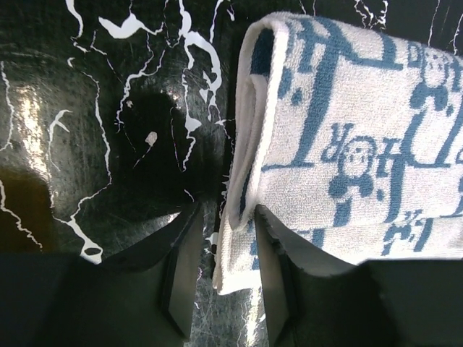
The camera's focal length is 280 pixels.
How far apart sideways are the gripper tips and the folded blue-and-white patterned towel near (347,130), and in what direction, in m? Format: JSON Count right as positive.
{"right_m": 0.061}
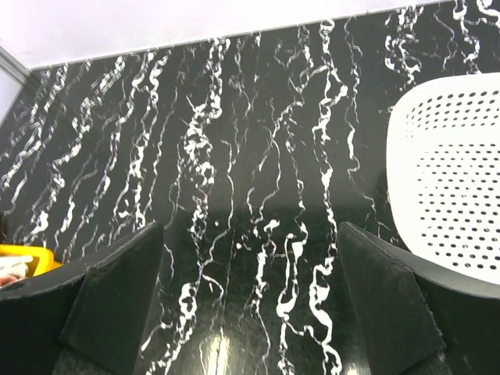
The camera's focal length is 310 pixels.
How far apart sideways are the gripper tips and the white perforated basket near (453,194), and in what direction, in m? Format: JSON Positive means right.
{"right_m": 0.251}
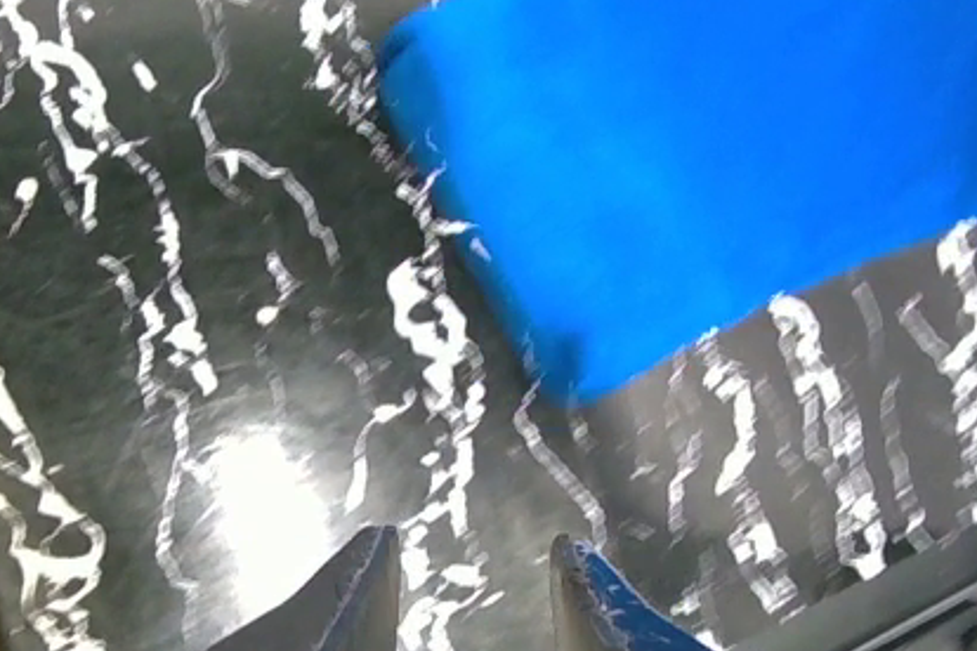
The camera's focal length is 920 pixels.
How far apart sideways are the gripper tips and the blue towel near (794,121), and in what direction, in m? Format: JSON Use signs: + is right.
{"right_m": 0.123}
